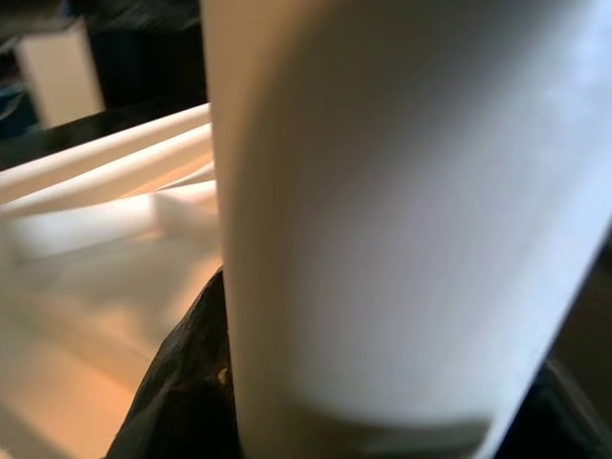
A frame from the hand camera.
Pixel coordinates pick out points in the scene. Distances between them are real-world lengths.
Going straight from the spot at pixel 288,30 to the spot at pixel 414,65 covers 0.014 m.
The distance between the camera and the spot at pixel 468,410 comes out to 0.055 m.
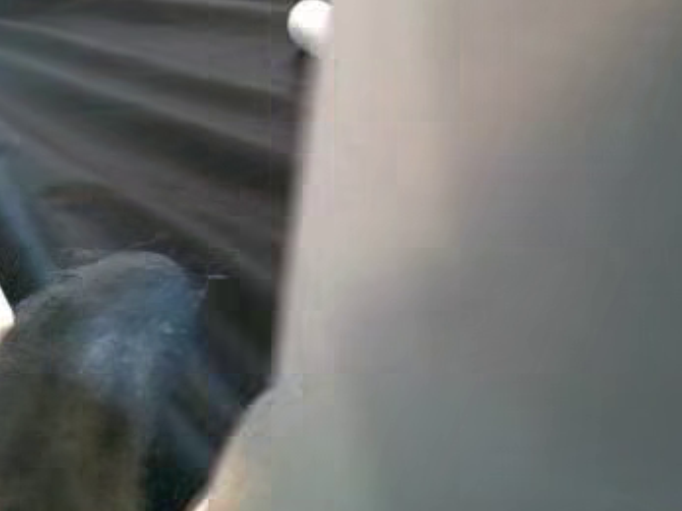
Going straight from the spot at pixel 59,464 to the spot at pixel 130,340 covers 0.015 m.
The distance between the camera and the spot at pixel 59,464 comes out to 0.064 m.
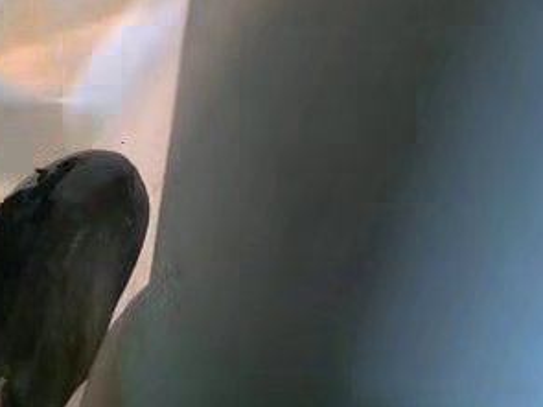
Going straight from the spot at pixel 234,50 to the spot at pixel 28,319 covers 0.029 m.
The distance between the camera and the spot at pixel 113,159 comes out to 0.089 m.
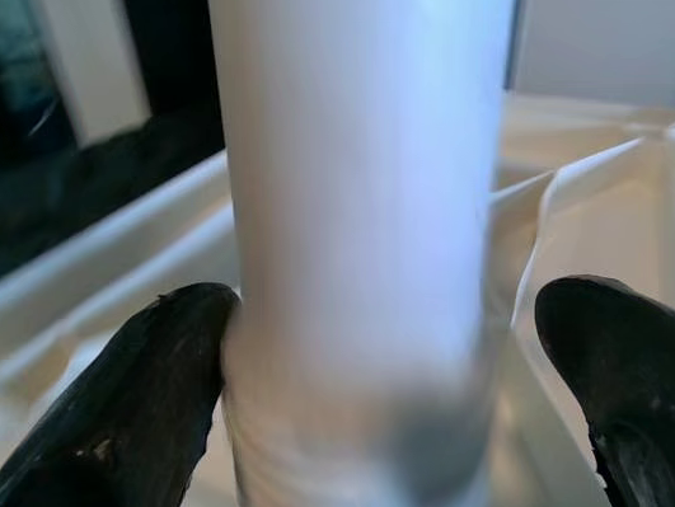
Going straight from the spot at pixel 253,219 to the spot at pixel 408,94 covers 0.030 m.
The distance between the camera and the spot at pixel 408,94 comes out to 0.065 m.
